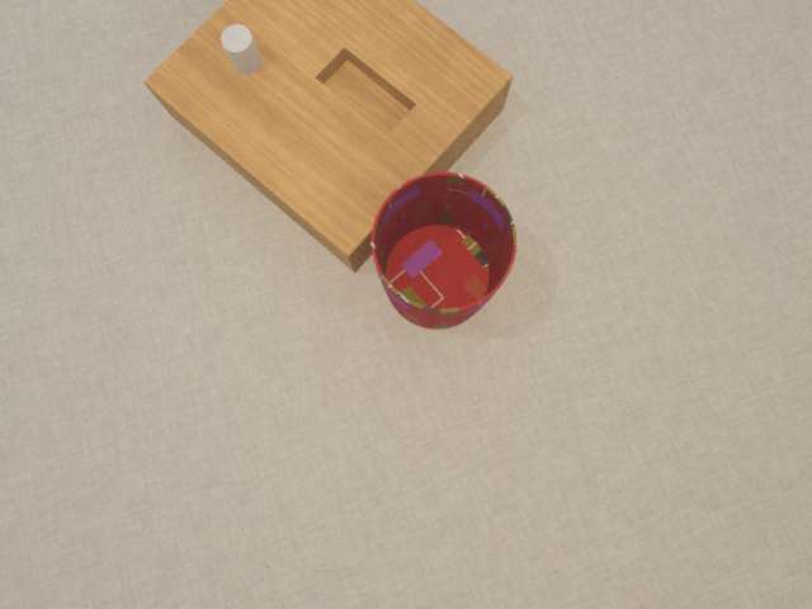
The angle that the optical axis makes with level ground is 80 deg.
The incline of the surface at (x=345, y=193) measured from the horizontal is 0 deg.
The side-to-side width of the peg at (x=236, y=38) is 0.017 m.
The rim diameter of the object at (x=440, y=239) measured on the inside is 0.065 m.
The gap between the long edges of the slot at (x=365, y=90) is 0.026 m.
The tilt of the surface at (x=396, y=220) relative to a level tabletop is 88 deg.
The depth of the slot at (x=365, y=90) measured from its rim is 0.012 m.
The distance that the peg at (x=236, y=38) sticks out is 0.021 m.
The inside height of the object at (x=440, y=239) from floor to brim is 0.070 m.
